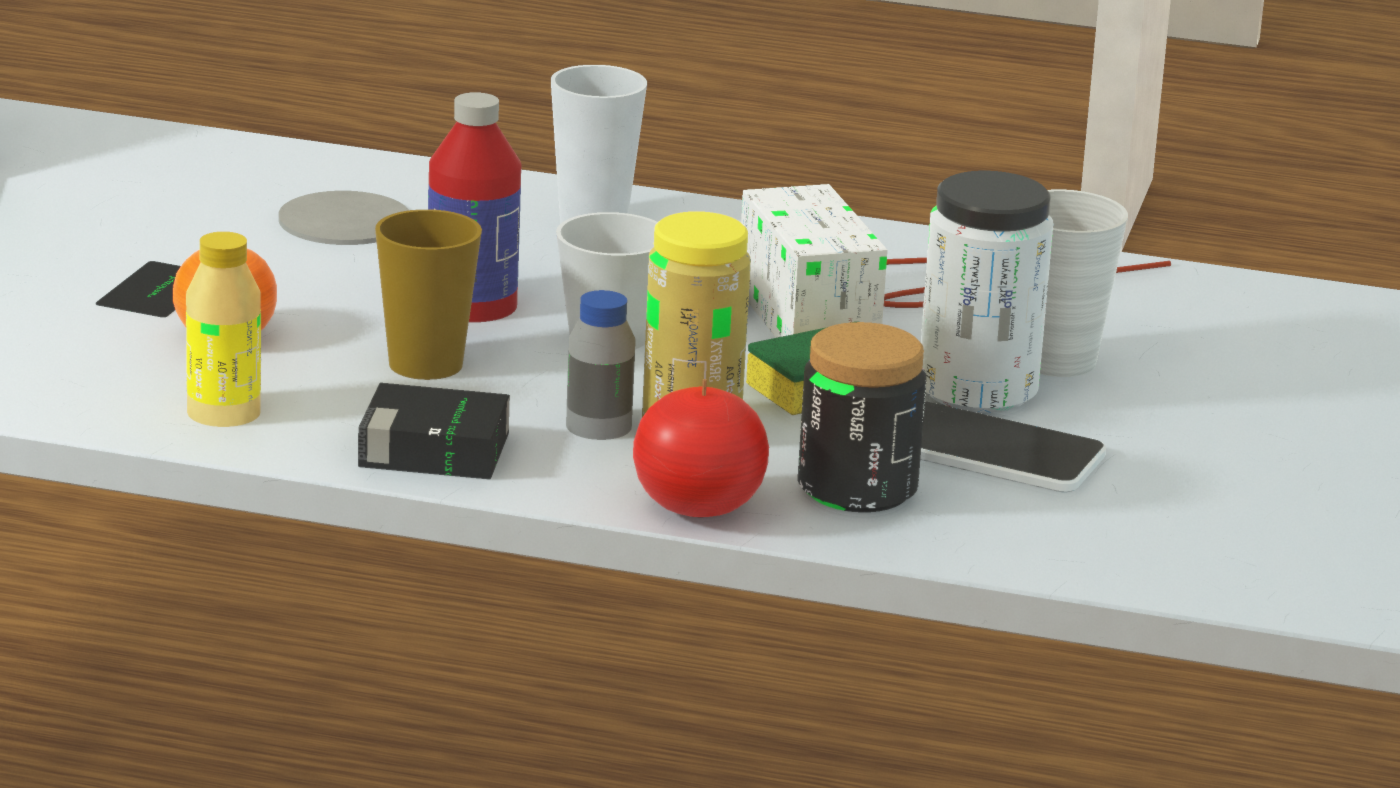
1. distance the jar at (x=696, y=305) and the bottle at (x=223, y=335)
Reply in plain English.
Close to 0.30 m.
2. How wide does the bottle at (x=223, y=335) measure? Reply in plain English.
Just about 0.05 m.
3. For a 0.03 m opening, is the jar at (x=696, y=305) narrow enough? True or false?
False
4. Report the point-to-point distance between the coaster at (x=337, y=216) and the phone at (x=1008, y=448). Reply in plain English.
Close to 0.58 m.
